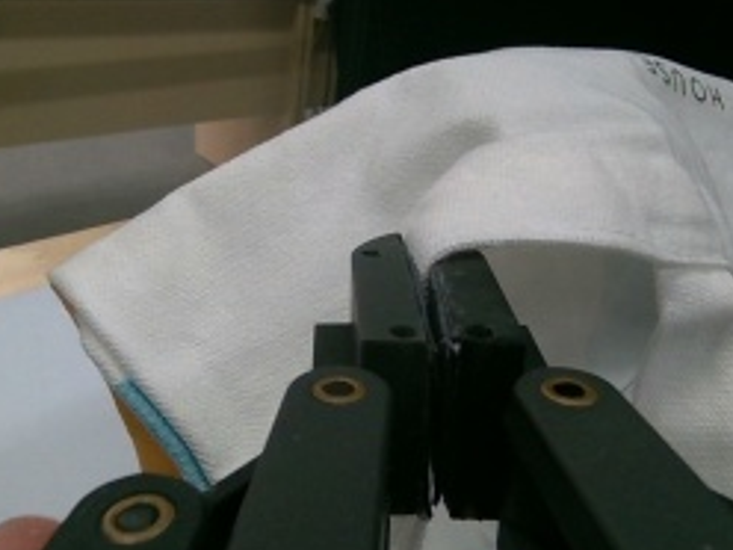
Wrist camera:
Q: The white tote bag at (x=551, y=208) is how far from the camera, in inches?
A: I'd estimate 5.0in.
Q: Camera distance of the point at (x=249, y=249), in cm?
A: 16.6cm or so.
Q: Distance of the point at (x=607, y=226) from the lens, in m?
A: I'd estimate 0.127m.
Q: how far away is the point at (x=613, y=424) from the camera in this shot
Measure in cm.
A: The point at (x=613, y=424) sits about 6.7cm away.
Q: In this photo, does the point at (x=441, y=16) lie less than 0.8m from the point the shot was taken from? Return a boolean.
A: false
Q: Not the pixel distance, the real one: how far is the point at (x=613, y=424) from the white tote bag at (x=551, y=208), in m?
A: About 0.066m.
